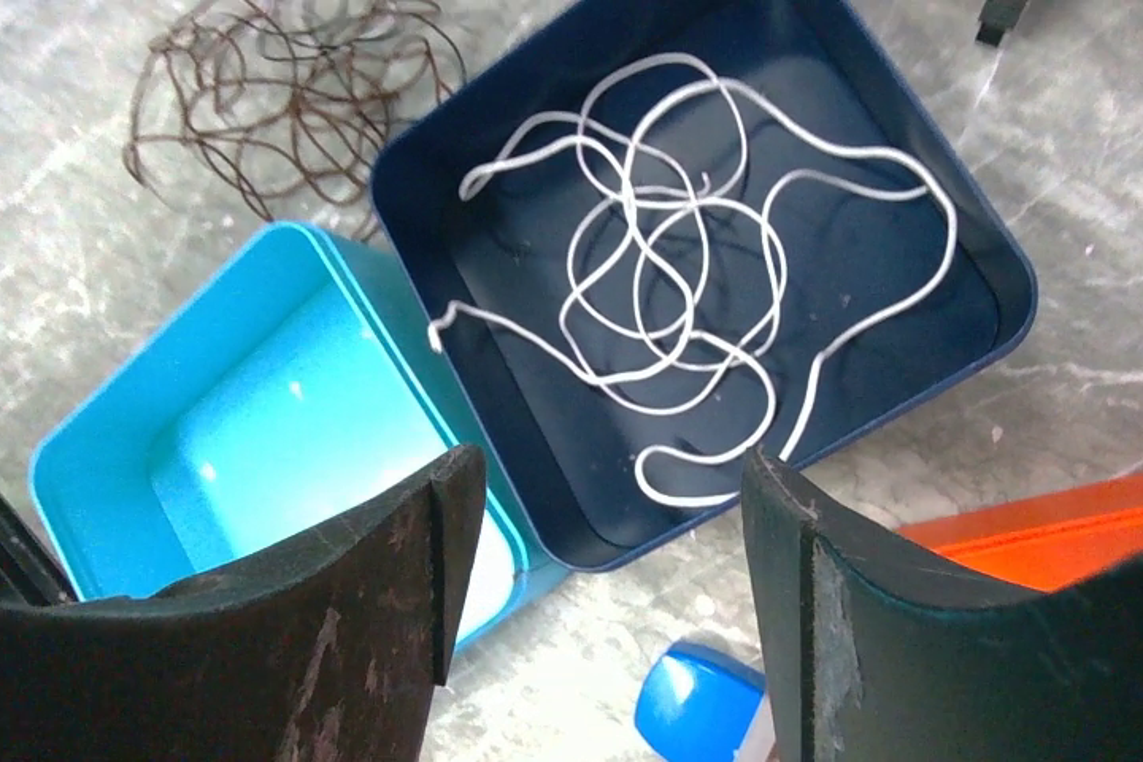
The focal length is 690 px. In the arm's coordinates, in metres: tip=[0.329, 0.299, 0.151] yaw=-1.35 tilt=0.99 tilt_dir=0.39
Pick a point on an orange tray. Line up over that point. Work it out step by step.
Orange tray: at (1104, 527)
Spot straight below the gripper: (713, 455)
Gap right in the picture ≈ 0.122 m
Gap up in the picture ≈ -0.020 m
Picture right, in the arm's axes = (cos(yaw), sin(yaw)) = (cos(-1.35), sin(-1.35)) = (0.219, -0.976)
Picture up, in the arm's axes = (-sin(yaw), cos(yaw)) = (0.976, 0.219)
Move = gap right × picture right + gap up × picture up = 0.122 × (0.219, -0.976) + (-0.020) × (0.976, 0.219) = (0.007, -0.123) m
Target = tip + move = (0.329, 0.299) + (0.007, -0.123) = (0.336, 0.176) m
Distance to move = √(0.007² + (-0.123)²) = 0.123 m
Already lined up (within 0.02 m)? 0.123 ≥ 0.02, so no
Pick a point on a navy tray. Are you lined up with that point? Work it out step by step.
Navy tray: at (483, 246)
Spot straight below the gripper: (713, 455)
Gap right in the picture ≈ -0.105 m
Gap up in the picture ≈ 0.095 m
Picture right, in the arm's axes = (cos(yaw), sin(yaw)) = (cos(-1.35), sin(-1.35)) = (0.219, -0.976)
Picture up, in the arm's axes = (-sin(yaw), cos(yaw)) = (0.976, 0.219)
Move = gap right × picture right + gap up × picture up = -0.105 × (0.219, -0.976) + 0.095 × (0.976, 0.219) = (0.070, 0.123) m
Target = tip + move = (0.329, 0.299) + (0.070, 0.123) = (0.399, 0.422) m
Distance to move = √(0.070² + 0.123²) = 0.142 m
Lined up (within 0.02 m)? 0.142 ≥ 0.02, so no
